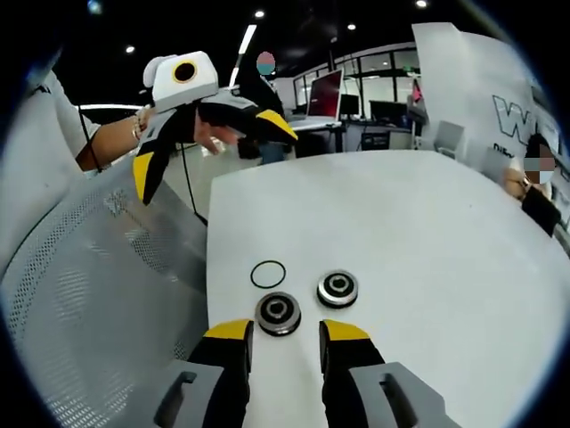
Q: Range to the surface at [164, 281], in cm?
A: ~18.7 cm.
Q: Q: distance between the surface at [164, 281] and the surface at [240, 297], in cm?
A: ~9.9 cm.
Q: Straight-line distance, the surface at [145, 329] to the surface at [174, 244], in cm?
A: ~13.9 cm.
